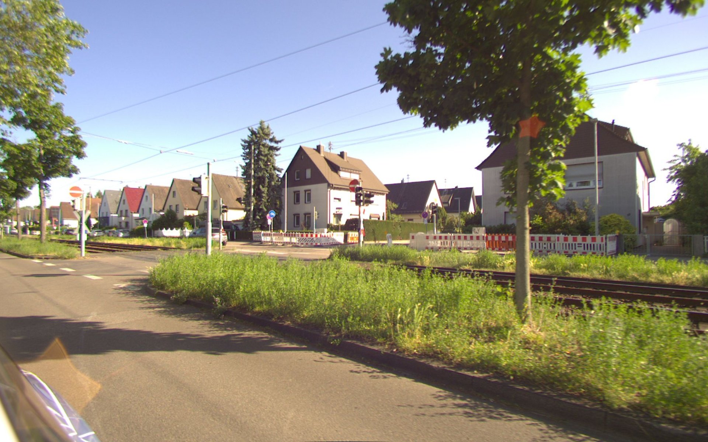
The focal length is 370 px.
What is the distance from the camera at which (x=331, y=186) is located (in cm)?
4175

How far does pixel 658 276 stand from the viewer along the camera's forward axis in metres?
9.51

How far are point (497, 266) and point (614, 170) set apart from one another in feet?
57.9

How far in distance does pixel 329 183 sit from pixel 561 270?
3245 cm

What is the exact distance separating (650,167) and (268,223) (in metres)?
34.1

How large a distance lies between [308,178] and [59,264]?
2953 centimetres

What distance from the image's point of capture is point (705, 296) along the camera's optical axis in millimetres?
8145

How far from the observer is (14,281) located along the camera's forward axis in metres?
10.8

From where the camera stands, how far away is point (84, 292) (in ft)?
29.1

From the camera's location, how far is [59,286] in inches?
395

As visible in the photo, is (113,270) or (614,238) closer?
(113,270)

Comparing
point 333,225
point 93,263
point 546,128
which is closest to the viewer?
point 546,128

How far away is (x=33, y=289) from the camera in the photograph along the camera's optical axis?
9.31 m

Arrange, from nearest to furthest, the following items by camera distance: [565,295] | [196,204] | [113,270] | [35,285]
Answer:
[565,295], [35,285], [113,270], [196,204]

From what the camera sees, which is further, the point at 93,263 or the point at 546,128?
the point at 93,263

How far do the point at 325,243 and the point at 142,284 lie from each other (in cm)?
2137

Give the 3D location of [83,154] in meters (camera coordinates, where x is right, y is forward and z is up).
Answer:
(-17.75, 24.67, 4.27)

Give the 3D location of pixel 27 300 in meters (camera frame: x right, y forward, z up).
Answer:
(-6.89, 7.88, -1.68)

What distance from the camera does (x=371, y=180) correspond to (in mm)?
50405

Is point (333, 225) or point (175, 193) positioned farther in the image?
point (175, 193)

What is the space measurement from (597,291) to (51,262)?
74.3ft

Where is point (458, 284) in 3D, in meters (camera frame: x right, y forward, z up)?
(3.07, 10.30, -1.76)

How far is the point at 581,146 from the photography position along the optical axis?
83.8ft
